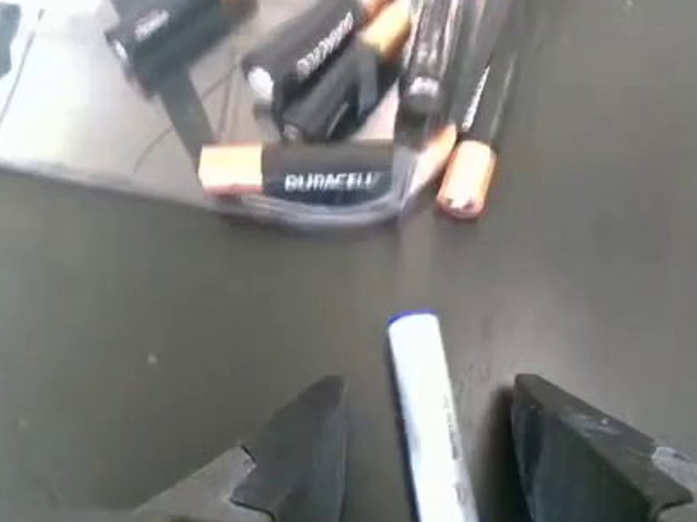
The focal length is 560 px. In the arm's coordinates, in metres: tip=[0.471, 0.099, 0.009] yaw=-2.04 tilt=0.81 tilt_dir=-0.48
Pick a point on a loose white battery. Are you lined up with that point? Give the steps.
Loose white battery: pixel (430, 430)
Spot straight below the gripper: (419, 408)
Gap right in the image ~ 0.002 m
Gap up in the image ~ -0.004 m
Image right, in the arm's axes = (cos(yaw), sin(yaw)) = (cos(-2.04), sin(-2.04)) = (-0.452, -0.892)
Image up, in the arm's axes = (-sin(yaw), cos(yaw)) = (0.892, -0.452)
Move = gap right * image right + gap up * image up = 0.002 * (-0.452, -0.892) + (-0.004) * (0.892, -0.452) = (-0.004, 0.000) m
New position = tip + move = (0.471, 0.099) + (-0.004, 0.000) = (0.467, 0.099) m
Length of the move = sqrt((-0.004)**2 + 0.000**2) = 0.004 m
Lined up (within 0.02 m)? 0.004 < 0.02, so yes
